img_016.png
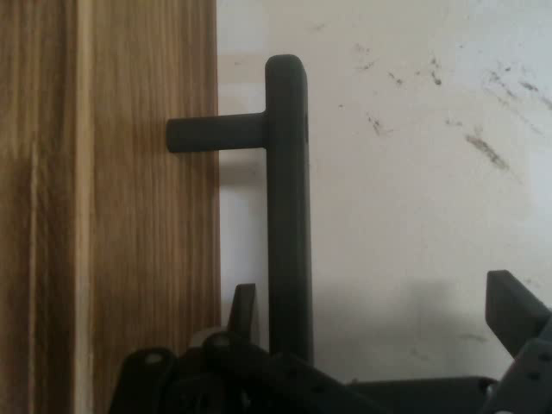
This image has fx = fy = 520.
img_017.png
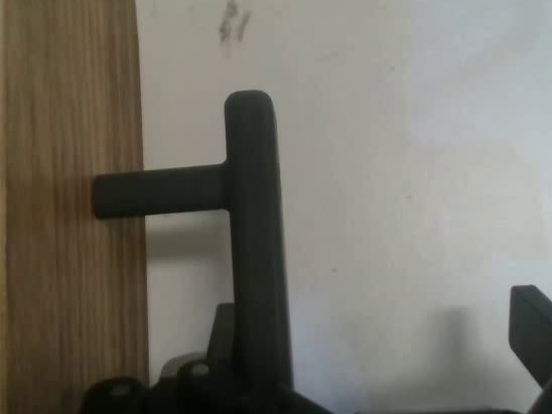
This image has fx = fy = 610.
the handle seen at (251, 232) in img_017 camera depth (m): 0.152
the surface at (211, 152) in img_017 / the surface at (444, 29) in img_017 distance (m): 0.109
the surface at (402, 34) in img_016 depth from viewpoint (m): 0.259
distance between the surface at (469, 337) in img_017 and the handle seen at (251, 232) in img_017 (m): 0.122
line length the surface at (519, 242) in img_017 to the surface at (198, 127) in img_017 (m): 0.136
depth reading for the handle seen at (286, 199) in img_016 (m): 0.191
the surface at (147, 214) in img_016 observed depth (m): 0.189
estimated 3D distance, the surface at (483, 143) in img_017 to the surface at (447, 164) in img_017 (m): 0.017
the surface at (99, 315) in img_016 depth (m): 0.158
